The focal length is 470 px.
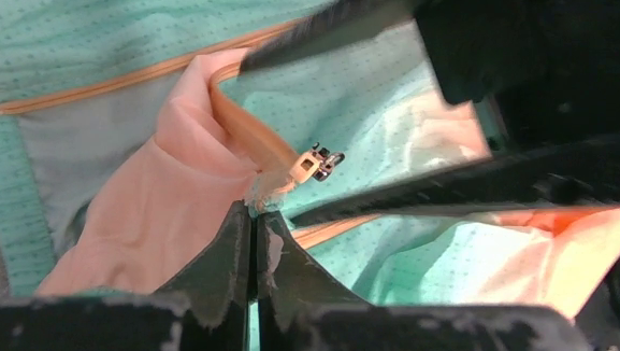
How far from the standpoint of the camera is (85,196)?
0.215 m

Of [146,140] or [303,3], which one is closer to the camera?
[146,140]

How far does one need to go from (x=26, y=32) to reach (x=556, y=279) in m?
0.387

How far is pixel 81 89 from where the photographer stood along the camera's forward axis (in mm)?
213

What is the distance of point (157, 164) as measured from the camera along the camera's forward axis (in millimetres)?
202

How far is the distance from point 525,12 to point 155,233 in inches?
6.42

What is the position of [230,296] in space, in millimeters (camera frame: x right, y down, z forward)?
(-13, 20, 78)

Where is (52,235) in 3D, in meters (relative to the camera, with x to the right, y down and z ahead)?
(-0.120, 0.028, 0.205)

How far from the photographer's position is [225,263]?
0.310ft

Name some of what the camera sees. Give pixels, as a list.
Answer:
- zipper [247, 127]

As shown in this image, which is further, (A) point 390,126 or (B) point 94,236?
(A) point 390,126

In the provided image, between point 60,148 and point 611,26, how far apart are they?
216 mm

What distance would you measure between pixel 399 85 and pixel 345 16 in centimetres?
18.4

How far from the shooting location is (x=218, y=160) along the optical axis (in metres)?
0.192

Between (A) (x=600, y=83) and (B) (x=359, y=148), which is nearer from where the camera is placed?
(A) (x=600, y=83)

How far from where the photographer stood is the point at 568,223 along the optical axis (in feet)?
1.319

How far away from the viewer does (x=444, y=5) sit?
155 millimetres

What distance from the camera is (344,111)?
291 millimetres
